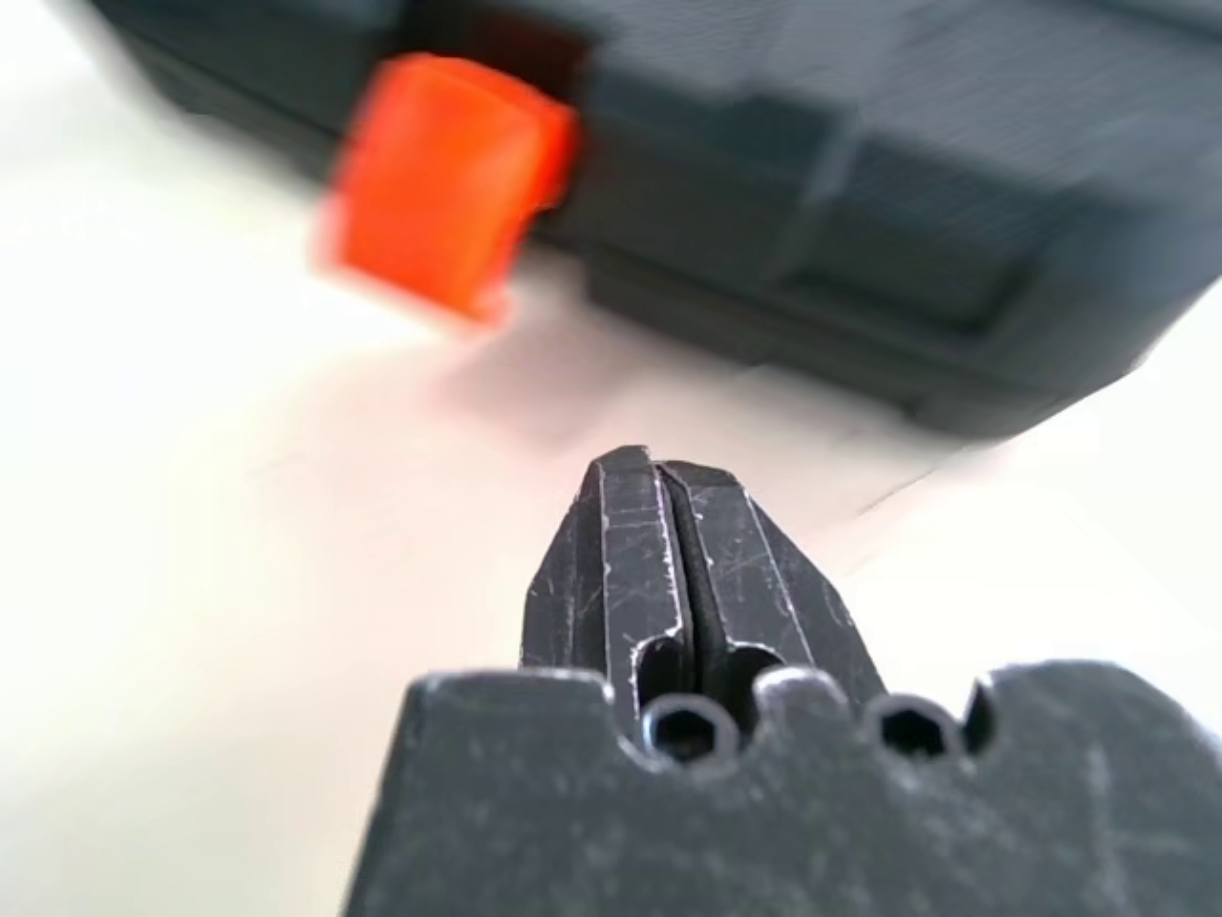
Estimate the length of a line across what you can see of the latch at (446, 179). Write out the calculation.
Physical size: about 3.7 cm
Endpoints: (399, 291), (493, 69)
Apparent size = sqrt((493 - 399)^2 + (291 - 69)^2) = 241 px
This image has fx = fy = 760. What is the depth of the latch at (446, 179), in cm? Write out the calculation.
Depth = focal length * physical size / apparent size = 760 * 3.7 / 241 = 11.7 cm
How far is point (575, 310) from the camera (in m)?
0.163
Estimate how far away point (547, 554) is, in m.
0.077
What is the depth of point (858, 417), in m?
0.157
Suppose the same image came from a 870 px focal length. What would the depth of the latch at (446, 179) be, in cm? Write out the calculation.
Depth = focal length * physical size / apparent size = 870 * 3.7 / 241 = 13.4 cm
